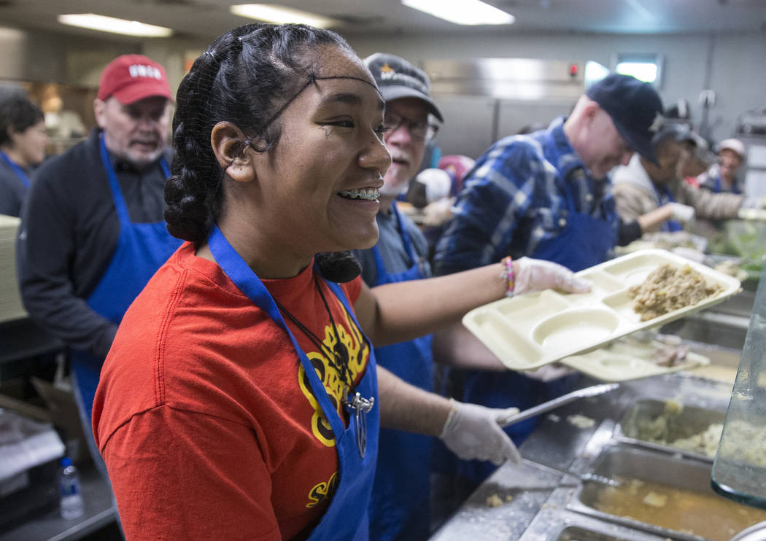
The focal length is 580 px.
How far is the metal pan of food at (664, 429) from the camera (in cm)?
176.0
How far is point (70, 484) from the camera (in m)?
2.229
